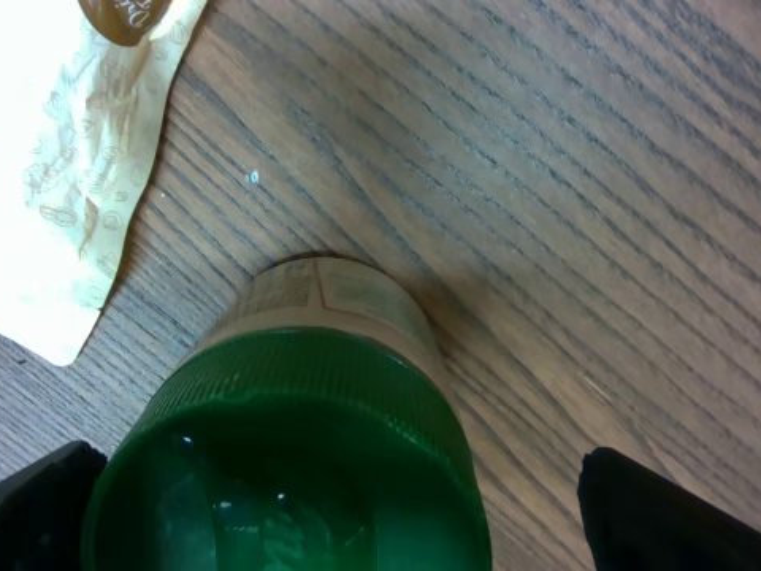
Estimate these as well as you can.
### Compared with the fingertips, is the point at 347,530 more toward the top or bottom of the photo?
bottom

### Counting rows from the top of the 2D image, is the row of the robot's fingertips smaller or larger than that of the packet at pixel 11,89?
larger

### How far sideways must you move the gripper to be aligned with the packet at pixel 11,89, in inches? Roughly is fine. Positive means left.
3

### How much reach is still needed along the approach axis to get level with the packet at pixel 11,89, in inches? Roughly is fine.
2

